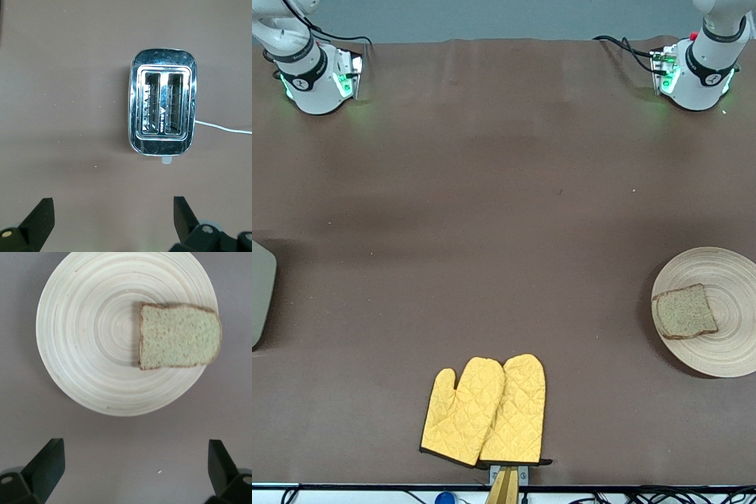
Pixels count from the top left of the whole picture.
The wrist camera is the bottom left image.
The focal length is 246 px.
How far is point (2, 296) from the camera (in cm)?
35.4
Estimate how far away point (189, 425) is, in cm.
55.9
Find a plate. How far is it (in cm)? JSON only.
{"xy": [86, 333], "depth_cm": 39.9}
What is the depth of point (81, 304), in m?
0.377
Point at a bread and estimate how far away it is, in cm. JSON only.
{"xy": [179, 336], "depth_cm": 42.5}
